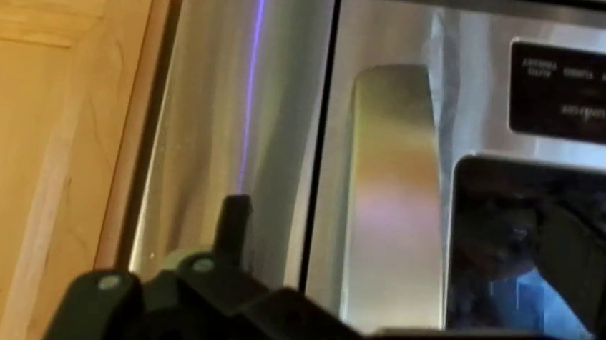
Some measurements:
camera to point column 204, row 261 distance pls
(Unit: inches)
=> 4.5
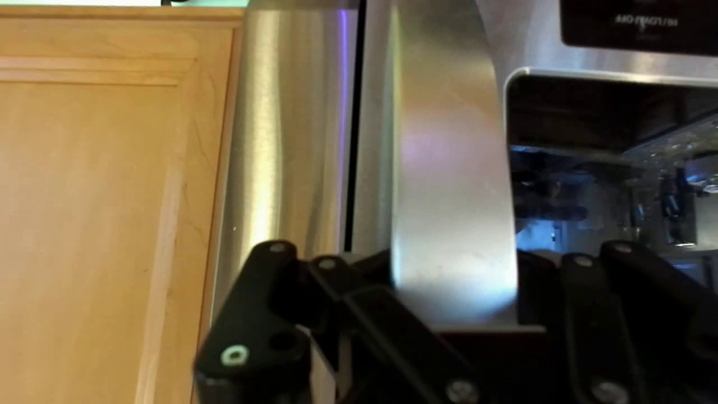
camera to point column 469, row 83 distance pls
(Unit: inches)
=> 5.8
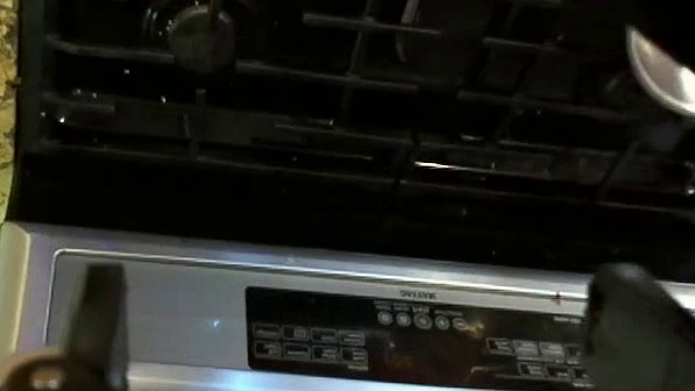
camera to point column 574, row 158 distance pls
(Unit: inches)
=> 36.2
